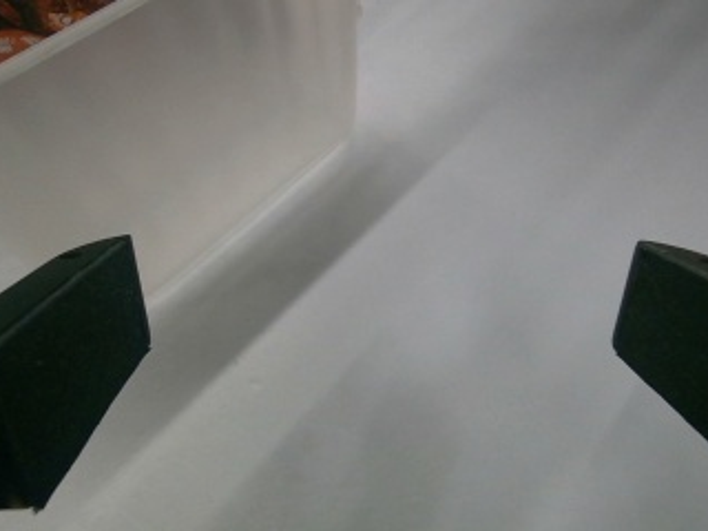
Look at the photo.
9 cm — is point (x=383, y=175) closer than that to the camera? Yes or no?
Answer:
No.
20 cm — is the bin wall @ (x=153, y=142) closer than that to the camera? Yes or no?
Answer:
Yes.
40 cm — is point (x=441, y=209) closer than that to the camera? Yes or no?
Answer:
Yes.
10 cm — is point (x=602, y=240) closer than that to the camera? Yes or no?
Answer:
No.
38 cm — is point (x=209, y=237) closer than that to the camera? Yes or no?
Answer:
Yes.
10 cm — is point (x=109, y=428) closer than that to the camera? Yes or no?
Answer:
No.
